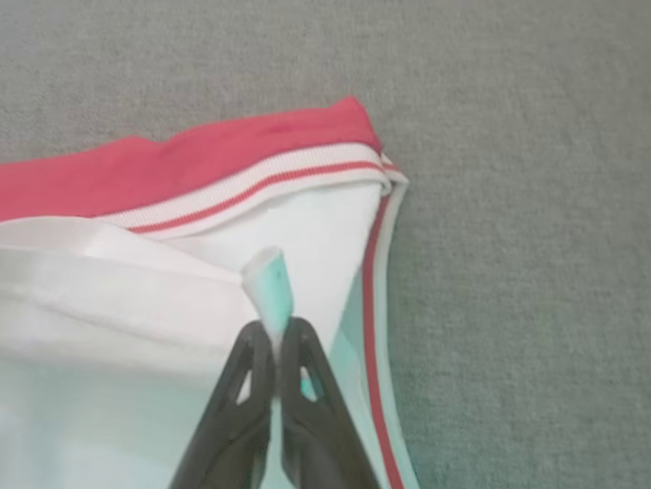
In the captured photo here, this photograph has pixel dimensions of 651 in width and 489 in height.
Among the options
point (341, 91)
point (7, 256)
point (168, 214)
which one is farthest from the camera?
point (341, 91)

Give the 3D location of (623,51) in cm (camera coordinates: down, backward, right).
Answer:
(-8.2, -24.2, 12.6)

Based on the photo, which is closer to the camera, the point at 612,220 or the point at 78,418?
the point at 78,418

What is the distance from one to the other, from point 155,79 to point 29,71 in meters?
0.065

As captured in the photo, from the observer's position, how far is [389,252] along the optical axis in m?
0.190

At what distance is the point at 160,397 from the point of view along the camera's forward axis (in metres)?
0.143

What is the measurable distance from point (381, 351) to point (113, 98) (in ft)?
0.527

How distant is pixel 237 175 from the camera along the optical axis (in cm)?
17.1

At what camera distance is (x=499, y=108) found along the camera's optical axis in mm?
224

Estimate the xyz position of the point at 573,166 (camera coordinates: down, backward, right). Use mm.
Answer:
(-29, -210, 93)

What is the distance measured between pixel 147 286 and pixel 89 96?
0.136 meters

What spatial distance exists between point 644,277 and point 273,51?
0.568 ft

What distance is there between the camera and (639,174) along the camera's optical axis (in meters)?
0.209

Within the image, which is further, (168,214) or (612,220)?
(612,220)

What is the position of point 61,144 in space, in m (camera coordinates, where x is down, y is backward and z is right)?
(-0.043, -0.214, -0.112)

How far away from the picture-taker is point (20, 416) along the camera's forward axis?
0.462ft

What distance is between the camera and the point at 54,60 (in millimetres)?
243

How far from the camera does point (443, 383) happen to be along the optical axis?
0.552ft

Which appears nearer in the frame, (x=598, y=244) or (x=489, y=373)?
(x=489, y=373)

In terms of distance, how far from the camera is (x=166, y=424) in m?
0.142

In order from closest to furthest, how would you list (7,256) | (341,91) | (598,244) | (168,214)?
(7,256), (168,214), (598,244), (341,91)

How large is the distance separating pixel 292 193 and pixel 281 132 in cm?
2.8

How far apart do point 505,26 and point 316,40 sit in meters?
0.084
